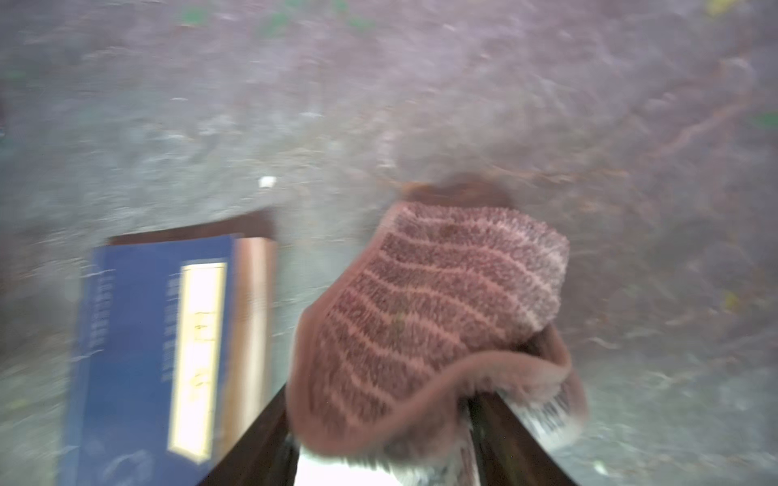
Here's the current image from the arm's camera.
For a straight-on approach to the blue book, what lateral and vertical repositioning does the gripper need first? [m]
0.141 m to the left; 0.071 m down
What advance is still needed to bring the fingertips level with the blue book? [m]
0.035 m
